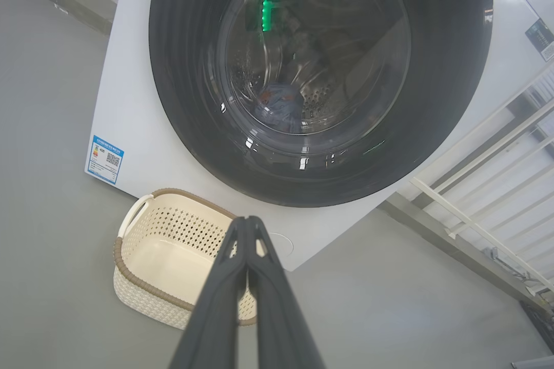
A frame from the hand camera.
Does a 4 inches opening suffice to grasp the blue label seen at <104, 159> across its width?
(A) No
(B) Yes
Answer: B
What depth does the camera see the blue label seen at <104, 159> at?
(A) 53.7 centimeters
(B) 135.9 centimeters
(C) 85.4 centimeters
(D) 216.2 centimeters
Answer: A
